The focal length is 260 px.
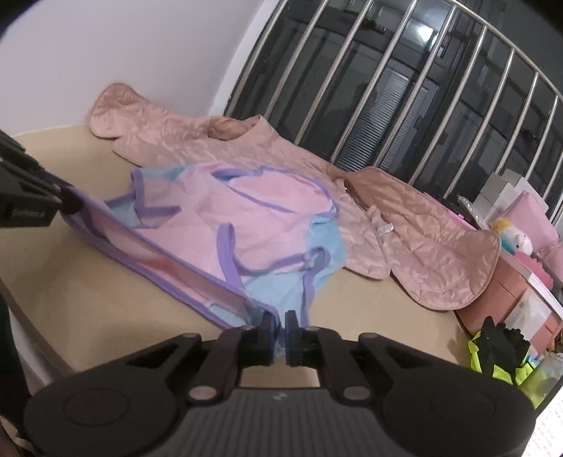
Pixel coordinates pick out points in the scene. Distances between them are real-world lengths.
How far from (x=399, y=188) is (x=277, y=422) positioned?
2.177 ft

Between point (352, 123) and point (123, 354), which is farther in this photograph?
point (352, 123)

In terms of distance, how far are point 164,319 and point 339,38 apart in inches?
38.05

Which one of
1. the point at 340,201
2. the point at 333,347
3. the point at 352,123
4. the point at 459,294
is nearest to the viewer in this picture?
the point at 333,347

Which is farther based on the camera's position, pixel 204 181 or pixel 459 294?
pixel 459 294

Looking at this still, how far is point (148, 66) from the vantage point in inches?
19.12

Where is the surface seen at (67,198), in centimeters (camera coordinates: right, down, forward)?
(-14.6, -3.9, 13.1)

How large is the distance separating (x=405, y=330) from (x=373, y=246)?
0.199 metres

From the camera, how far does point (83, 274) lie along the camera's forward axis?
6.04 inches

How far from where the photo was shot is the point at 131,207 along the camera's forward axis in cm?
23.9

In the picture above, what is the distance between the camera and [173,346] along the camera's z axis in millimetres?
79

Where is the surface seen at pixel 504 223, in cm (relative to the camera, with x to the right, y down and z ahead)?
(47.6, -6.7, 40.2)

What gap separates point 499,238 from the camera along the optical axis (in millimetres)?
329

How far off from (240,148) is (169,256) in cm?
56.9

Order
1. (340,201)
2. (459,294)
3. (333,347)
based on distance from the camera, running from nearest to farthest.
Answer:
(333,347)
(459,294)
(340,201)

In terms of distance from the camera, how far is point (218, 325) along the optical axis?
0.536 feet

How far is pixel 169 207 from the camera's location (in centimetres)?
24.7

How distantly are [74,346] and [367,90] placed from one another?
886mm

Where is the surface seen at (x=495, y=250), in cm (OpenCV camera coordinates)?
(35.9, -0.8, 32.9)

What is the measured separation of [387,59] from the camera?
23.62 inches

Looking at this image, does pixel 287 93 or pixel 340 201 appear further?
pixel 287 93

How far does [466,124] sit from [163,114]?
38.02 inches

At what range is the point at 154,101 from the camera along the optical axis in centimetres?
59.8
